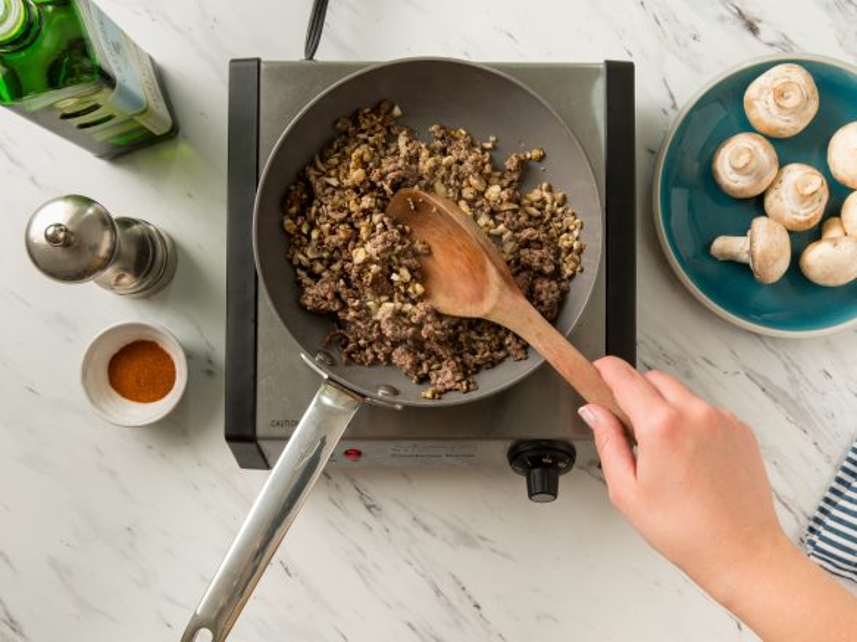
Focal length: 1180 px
Input: Estimate how far from the lens the teal ceramic plate is.
Output: The camera is 89.6cm from the teal ceramic plate.
Input: Order the small white bowl and the wooden spoon by distance to the camera: which is closest?
Output: It looks like the wooden spoon is nearer.
Input: Along the viewing direction, how far away is the stainless steel pepper grinder?
Output: It's about 80.4cm away.
Input: What is the distance between the teal ceramic plate located at (732,216) and the wooden spoon located at (487,287), measured point to point?
Output: About 24.8cm, straight-line.
Input: I'm trying to tell which is farther from the camera, the spot at (565,169) or the spot at (472,21).
Output: Looks like the spot at (472,21).
Input: What's the distance to the spot at (729,525) from the camera position?
Output: 70.8cm.
Input: Does the spot at (522,451) fall at a range of less than 40cm from the camera? Return a boolean.
Output: False
